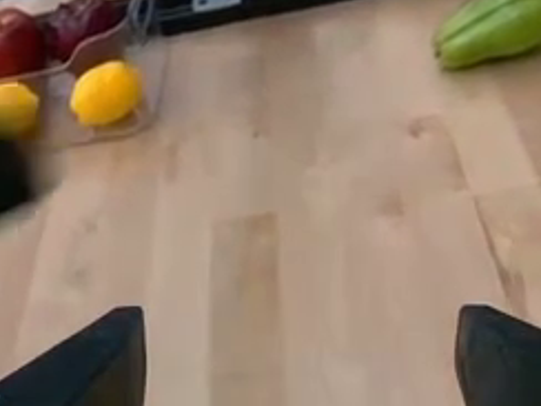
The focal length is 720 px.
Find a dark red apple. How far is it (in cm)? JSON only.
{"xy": [85, 18], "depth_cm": 66.5}
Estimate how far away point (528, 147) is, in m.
0.53
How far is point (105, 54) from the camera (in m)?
0.62
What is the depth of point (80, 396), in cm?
7.6
